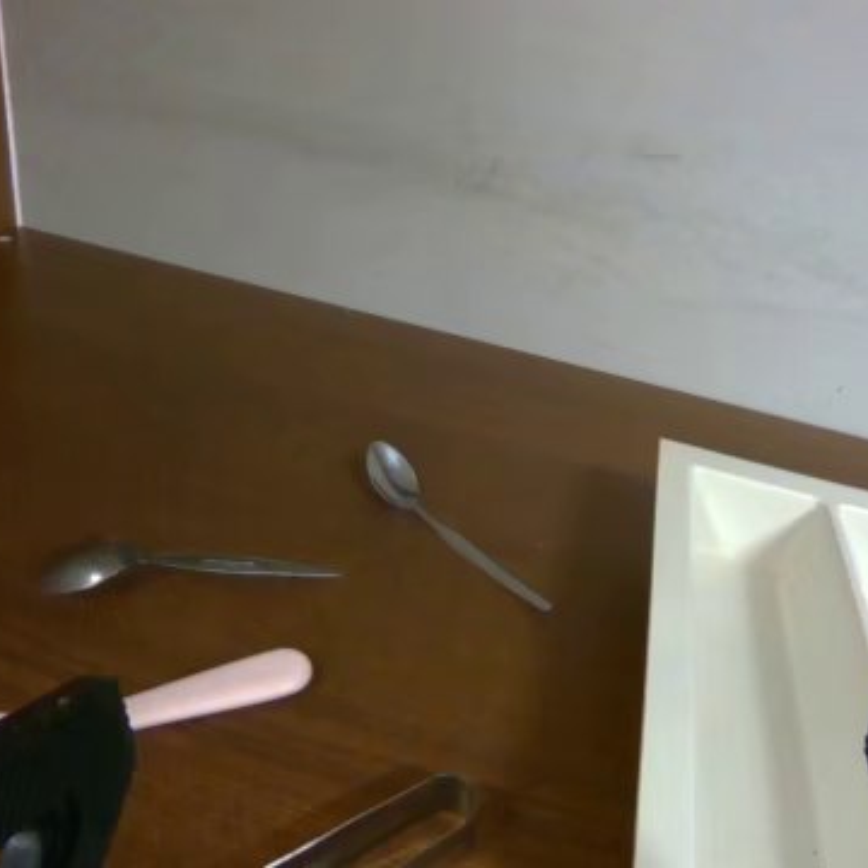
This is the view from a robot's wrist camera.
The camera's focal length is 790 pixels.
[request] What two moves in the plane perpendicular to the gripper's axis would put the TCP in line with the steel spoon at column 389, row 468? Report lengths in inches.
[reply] Left by 2.6 inches, then down by 5.5 inches.
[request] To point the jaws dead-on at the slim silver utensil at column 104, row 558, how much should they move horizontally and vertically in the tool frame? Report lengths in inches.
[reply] Left by 6.9 inches, then down by 4.9 inches.
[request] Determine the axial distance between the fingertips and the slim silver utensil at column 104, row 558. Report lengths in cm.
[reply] 21.1 centimetres.
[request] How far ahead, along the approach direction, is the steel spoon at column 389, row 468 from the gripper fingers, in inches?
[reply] 12.6 inches.
